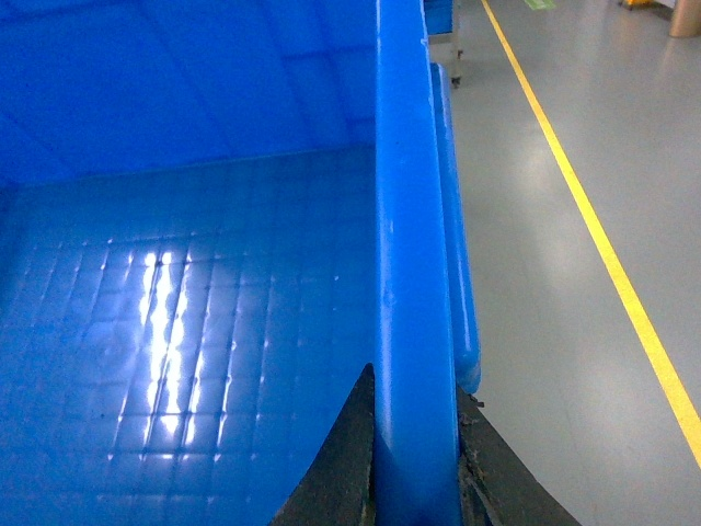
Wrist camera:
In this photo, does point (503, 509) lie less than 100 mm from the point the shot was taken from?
Yes.
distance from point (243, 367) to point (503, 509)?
~220 mm.
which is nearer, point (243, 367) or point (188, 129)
Point (243, 367).
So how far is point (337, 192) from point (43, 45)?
~192 mm.
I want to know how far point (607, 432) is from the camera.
~1128 mm.
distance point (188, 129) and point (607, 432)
~1233 mm.
